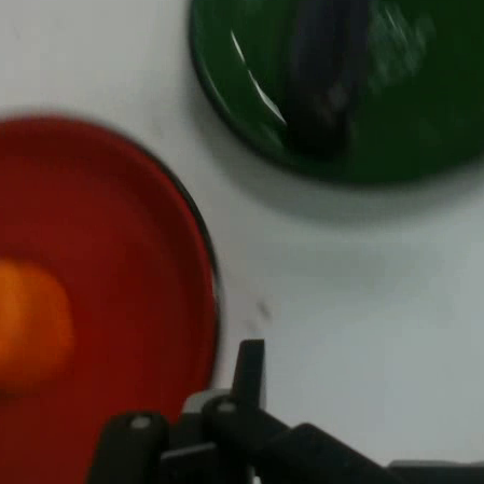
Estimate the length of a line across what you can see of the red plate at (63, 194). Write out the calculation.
Real span ≈ 18.9 cm
Opposite edges: (85, 123), (85, 474)
Span in the image = 474 - 123 = 351 px
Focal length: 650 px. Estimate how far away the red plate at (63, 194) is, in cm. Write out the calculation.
Depth = focal length × real span / span in the image = 650 × 18.9 / 351 = 35.0 cm
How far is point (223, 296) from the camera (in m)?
0.36
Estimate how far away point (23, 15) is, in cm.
43.1
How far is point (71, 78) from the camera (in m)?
0.41
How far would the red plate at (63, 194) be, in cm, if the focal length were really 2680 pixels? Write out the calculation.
Depth = focal length × real span / span in the image = 2680 × 18.9 / 351 = 144.3 cm
